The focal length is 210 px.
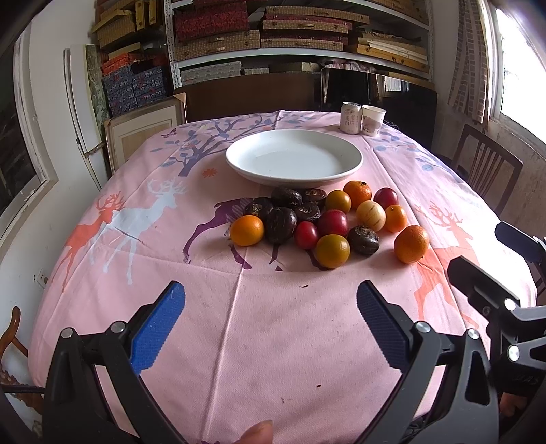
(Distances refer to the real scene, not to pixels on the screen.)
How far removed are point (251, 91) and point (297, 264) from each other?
124.2 centimetres

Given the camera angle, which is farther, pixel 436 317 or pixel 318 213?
pixel 318 213

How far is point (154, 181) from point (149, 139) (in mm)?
385

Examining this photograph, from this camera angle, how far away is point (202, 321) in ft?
0.58

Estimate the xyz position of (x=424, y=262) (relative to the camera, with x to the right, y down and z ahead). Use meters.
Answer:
(0.194, 0.047, 0.209)

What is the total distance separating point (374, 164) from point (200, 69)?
124.5 cm

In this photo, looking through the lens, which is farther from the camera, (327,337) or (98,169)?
(98,169)

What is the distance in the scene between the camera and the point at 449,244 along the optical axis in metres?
0.22

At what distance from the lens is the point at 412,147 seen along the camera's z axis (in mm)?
448

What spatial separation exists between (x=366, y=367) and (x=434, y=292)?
4.73 inches

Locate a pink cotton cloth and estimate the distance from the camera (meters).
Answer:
[239,324], 0.175 meters

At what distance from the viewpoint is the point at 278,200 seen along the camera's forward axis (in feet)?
0.92

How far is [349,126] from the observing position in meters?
0.53

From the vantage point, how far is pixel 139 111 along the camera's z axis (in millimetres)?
1030

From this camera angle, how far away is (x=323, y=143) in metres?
0.44

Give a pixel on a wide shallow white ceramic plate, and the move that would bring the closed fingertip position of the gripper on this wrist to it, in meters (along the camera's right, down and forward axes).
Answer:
(293, 160), offset (0.047, -0.162, 0.269)

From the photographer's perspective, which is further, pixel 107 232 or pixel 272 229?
pixel 107 232

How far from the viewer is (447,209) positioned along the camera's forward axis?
27.8 cm

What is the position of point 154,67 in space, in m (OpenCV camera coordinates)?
(-0.789, -1.069, 0.962)
